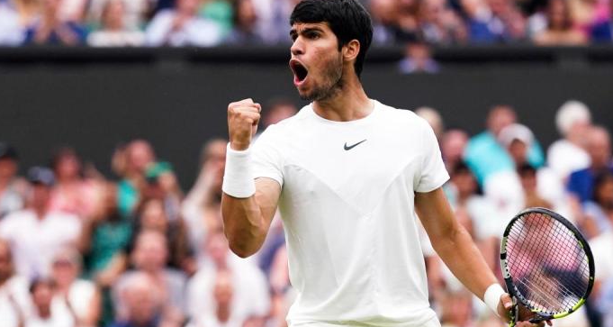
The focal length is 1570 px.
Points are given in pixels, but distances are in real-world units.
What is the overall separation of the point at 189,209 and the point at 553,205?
2618 mm

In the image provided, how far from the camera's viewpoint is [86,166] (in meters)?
12.4

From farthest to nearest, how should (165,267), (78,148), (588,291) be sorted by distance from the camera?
(78,148) > (165,267) > (588,291)

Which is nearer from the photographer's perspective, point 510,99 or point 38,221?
point 38,221

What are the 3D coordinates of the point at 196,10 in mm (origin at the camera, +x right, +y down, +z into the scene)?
(-906, -1262, 12976)

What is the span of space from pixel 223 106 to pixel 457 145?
6.85 feet

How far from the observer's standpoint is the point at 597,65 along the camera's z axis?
13.8 metres

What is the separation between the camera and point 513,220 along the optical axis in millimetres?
5680

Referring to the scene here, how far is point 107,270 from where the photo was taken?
10754mm

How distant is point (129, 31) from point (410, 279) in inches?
301

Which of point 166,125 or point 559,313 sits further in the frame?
point 166,125

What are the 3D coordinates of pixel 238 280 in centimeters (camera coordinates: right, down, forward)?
(-46, 78, 1048)

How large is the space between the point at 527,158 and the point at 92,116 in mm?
3526

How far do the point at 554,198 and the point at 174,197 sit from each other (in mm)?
2876

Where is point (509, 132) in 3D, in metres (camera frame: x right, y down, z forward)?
(1.61, -0.24, 12.49)

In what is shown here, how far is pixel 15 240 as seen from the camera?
10.9 meters

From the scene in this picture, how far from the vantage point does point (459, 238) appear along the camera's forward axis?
19.3 feet

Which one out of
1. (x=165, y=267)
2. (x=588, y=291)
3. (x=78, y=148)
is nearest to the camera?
(x=588, y=291)

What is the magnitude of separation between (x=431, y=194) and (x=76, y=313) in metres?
4.96

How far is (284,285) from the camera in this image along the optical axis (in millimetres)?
10577

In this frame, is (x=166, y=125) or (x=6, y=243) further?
(x=166, y=125)

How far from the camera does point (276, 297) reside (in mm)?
10444

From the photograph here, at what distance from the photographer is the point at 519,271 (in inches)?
230
